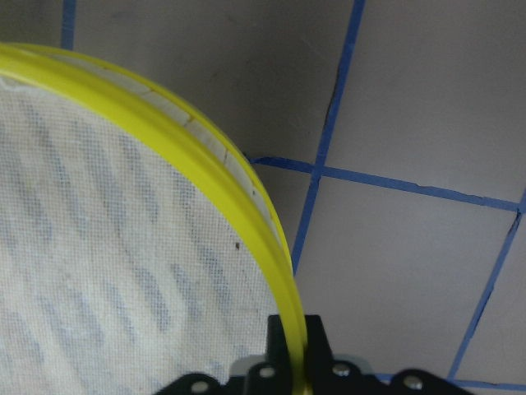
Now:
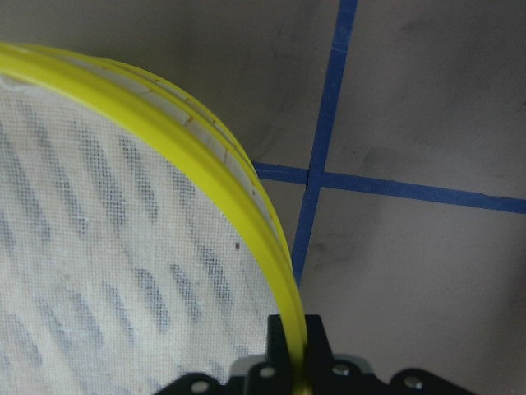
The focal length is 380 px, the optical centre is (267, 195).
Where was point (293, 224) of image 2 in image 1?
hidden
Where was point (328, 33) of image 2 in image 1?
[58, 17]
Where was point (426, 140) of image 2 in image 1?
hidden
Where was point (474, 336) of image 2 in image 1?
hidden
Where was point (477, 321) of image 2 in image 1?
hidden
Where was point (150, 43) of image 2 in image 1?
out of view
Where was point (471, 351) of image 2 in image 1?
hidden
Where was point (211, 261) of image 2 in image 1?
moved
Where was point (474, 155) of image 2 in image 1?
hidden
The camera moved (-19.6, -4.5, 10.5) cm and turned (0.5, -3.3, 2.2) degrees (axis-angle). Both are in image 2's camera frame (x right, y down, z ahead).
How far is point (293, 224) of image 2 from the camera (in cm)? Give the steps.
Match in image 1: hidden, so can't triangulate
Estimated depth ~ 25.1 cm
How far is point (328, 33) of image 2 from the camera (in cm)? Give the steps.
Match in image 1: (58, 17)
Lens distortion: small
Without the rotation = (58, 17) rotated by (-0.5, 3.3, -2.2) degrees = (80, 34)
Disparity in x = 80 - 328 = -248 px
Pixels from centre = 80 - 267 = -187 px
Depth = (focal length * move right - pixels from centre * move ahead) / disparity = (380 * (-19.6) - (-187) * 10.5) / (-248) = (-7448 - (-1963.5)) / (-248) = -5484.5 / (-248) = 22.1 cm
